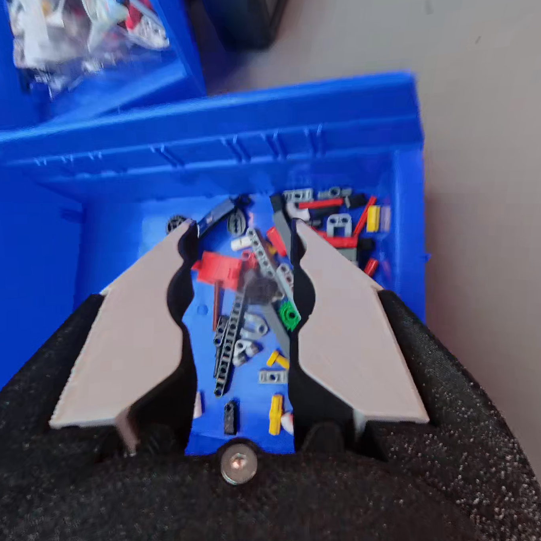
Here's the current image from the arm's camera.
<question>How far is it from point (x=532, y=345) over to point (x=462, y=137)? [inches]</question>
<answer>Approximately 5.4 inches.</answer>
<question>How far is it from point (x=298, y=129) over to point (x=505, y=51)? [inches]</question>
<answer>Approximately 6.5 inches.</answer>
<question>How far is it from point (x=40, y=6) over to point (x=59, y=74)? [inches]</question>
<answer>Approximately 2.4 inches.</answer>
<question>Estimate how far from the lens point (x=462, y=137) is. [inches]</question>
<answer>Approximately 8.7 inches.</answer>
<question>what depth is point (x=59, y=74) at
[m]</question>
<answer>Approximately 0.283 meters.</answer>
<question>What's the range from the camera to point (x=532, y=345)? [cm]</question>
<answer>Approximately 20.3 centimeters.</answer>
